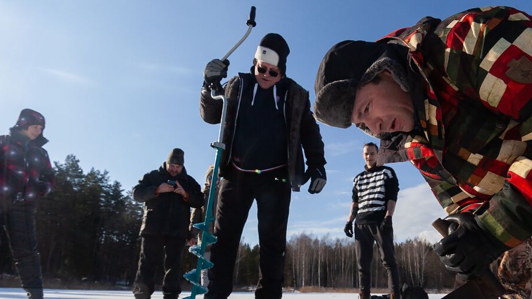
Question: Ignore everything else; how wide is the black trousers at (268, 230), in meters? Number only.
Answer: 0.42

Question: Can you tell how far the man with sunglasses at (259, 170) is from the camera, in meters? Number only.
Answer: 2.90

